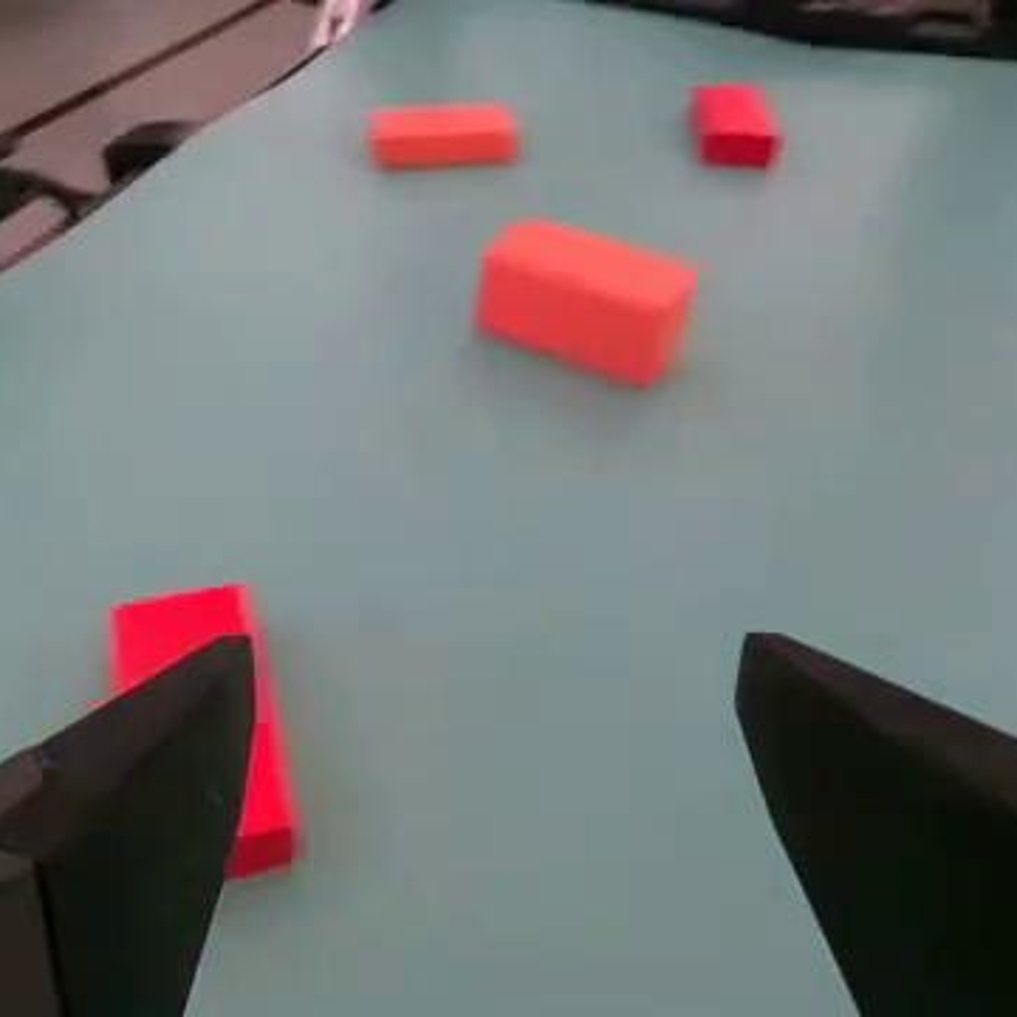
(1) I need the width of the red block located at [583, 295]. Give it in cm. Leave out the unit.
Solution: 3.7
(2) From the image, estimate how long the red block located at [583, 295] really is. Give it in cm. Leave out the unit.
Solution: 6.1
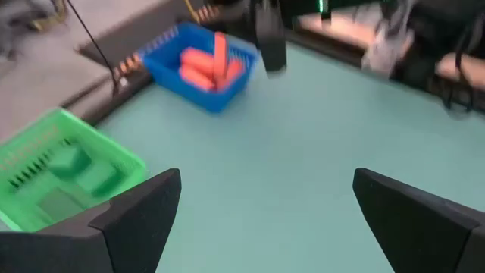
(3) I need the width of the small green block located at [70, 161]. Give it in cm. Leave out the unit.
Solution: 4.4
